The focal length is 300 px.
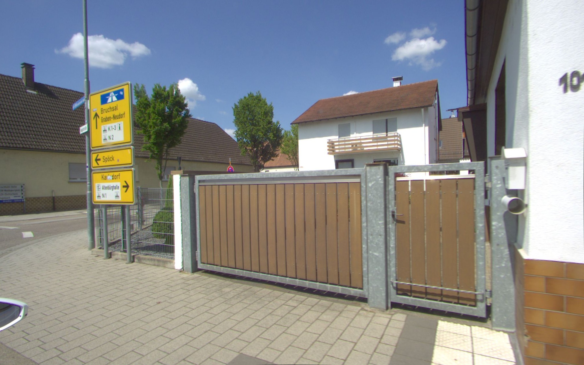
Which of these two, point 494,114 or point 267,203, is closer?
point 267,203

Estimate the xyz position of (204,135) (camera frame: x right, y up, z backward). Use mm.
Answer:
(-10028, 5745, -34078)

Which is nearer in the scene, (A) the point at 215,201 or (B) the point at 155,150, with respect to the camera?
(A) the point at 215,201

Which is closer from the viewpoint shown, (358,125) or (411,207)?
(411,207)

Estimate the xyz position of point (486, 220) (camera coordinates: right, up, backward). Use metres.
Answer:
(1.94, -0.31, -2.98)

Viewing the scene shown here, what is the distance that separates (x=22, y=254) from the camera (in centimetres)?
663

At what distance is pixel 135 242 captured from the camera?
7.35m

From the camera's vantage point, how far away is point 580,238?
84.9 inches

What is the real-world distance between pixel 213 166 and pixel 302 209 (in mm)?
29694

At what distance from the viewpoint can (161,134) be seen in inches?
880

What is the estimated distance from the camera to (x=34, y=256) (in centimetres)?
641

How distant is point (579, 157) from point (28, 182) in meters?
24.5

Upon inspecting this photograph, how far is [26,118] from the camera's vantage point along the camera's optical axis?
768 inches

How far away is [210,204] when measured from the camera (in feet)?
16.0

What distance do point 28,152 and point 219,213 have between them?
20489mm

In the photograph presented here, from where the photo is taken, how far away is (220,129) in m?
37.7

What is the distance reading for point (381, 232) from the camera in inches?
134

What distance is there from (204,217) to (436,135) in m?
25.7

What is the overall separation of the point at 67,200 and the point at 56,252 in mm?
16639

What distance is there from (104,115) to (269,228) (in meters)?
4.26

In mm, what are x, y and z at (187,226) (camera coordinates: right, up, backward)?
(-1775, -628, -5045)

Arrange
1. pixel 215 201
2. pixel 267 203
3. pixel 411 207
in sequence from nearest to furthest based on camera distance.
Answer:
pixel 411 207 → pixel 267 203 → pixel 215 201

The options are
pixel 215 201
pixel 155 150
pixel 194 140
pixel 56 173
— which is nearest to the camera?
pixel 215 201
